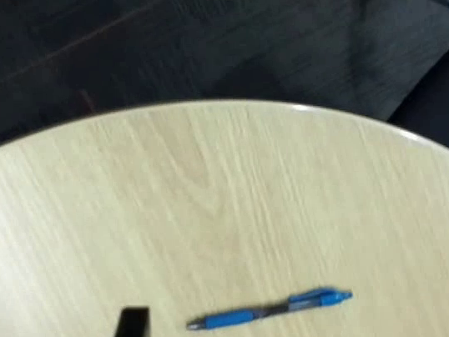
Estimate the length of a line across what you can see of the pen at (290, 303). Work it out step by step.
Actual size ≈ 14.0 cm
Endpoints: (186, 326), (349, 291)
Apparent size = √((349 - 186)² + (326 - 291)²) = 167 px
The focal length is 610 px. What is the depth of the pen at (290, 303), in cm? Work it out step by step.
Depth = focal length · actual size / apparent size = 610 · 14.0 / 167 = 51.1 cm
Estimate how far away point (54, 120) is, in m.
1.12
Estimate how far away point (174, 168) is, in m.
0.46
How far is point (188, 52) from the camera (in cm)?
113.0
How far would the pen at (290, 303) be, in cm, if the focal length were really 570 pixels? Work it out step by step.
Depth = focal length · actual size / apparent size = 570 · 14.0 / 167 = 47.8 cm
